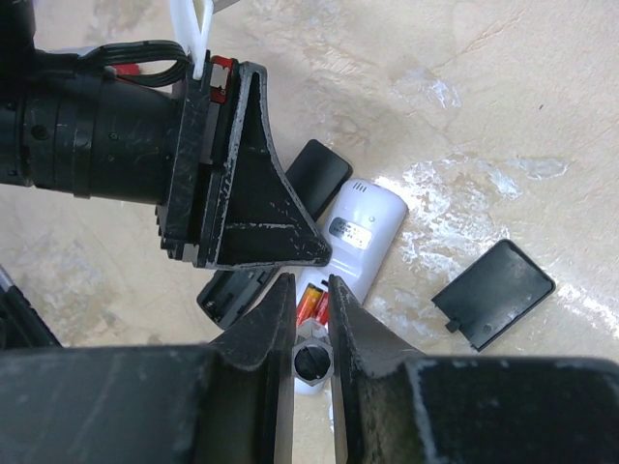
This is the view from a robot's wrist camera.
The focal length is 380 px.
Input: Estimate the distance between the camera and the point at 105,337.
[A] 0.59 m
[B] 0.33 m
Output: B
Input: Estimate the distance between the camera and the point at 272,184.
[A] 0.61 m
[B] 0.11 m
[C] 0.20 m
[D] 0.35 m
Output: C
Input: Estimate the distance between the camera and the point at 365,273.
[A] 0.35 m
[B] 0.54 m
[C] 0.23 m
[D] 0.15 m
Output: C
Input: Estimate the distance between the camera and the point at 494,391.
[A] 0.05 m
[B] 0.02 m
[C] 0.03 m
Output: C
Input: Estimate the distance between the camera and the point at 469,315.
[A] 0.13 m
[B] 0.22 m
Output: B
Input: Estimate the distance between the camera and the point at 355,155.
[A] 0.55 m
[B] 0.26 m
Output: B
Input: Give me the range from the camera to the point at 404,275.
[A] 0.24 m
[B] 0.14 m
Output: A
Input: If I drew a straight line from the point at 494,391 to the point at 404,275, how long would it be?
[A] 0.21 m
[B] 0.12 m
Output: A
